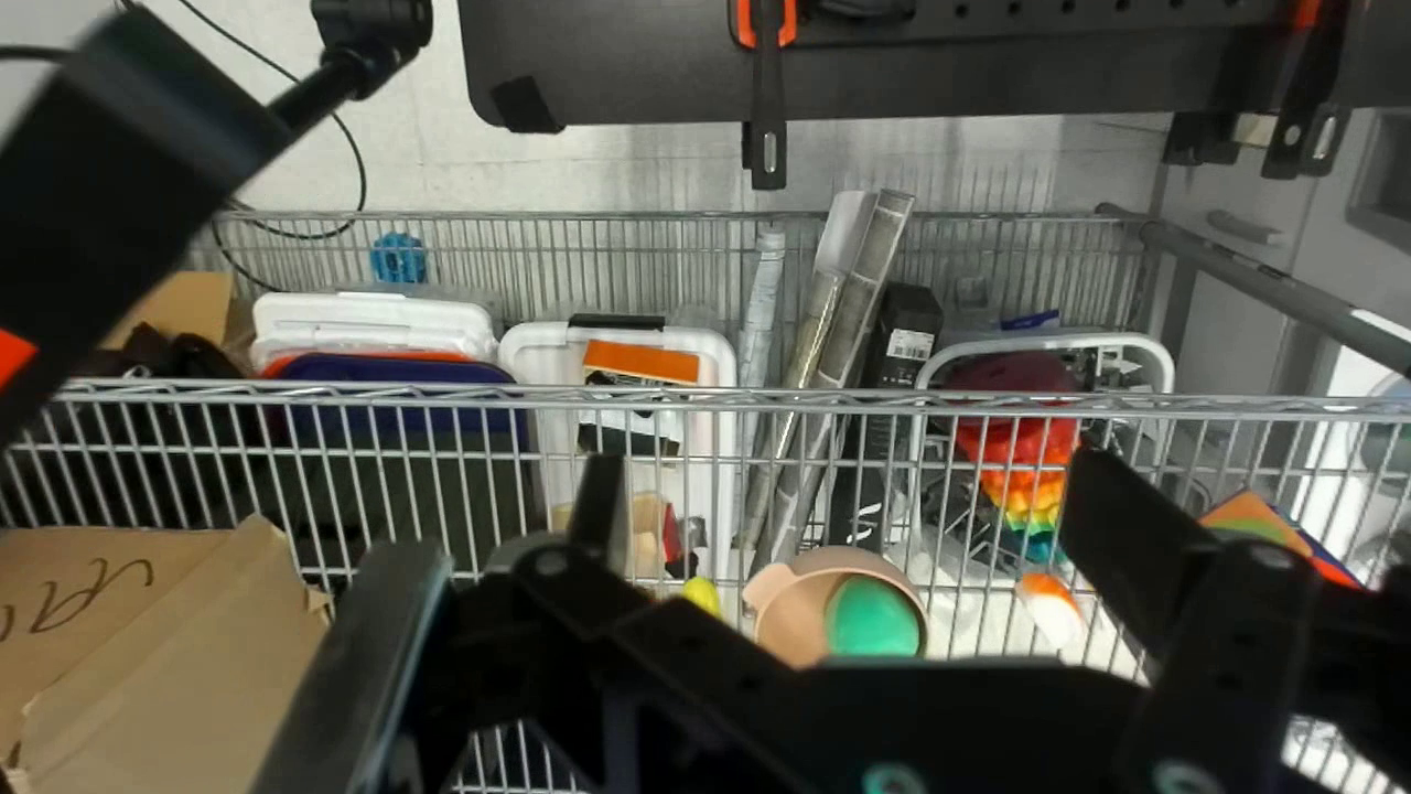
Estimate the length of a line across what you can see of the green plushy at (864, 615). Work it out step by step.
True size ≈ 6.4 cm
Edges: (826, 615), (916, 615)
Size in pixels = 916 − 826 = 90 px
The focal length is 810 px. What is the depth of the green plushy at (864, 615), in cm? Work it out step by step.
Distance = focal length × true size ÷ size in pixels = 810 × 6.4 ÷ 90 = 57.6 cm
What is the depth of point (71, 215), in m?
0.15
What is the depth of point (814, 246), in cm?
115.6
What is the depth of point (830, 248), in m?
1.09
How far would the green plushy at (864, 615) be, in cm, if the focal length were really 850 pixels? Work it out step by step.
Distance = focal length × true size ÷ size in pixels = 850 × 6.4 ÷ 90 = 60.4 cm
